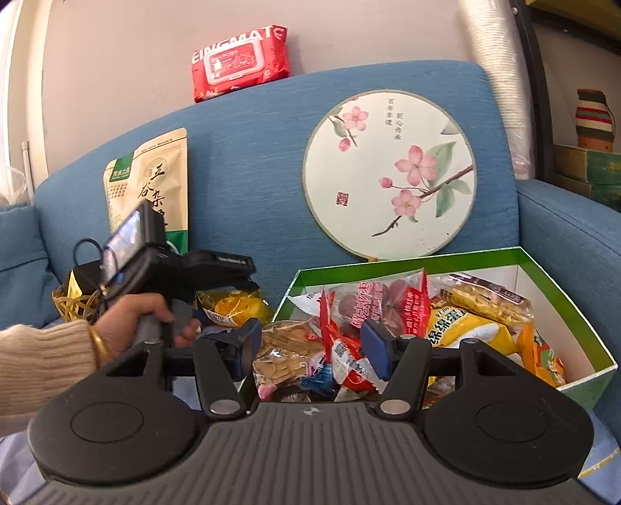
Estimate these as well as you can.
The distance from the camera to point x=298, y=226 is 36.7 cm.
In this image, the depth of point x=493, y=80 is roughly 31.1 cm.
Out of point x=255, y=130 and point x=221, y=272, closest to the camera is point x=221, y=272.
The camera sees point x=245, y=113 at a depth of 37.7 cm.
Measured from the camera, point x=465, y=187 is 29.2 cm away.
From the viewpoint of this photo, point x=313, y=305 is 27.8 cm away.
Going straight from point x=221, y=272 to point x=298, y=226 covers 12.0 cm.
